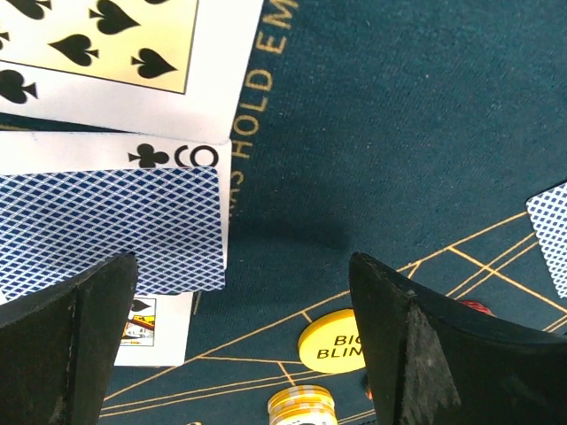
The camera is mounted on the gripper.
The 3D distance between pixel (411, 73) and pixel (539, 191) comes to 8.4 cm.
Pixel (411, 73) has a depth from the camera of 11.6 cm.
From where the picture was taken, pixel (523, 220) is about 16.8 cm away.
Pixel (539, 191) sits 15.9 cm from the camera.
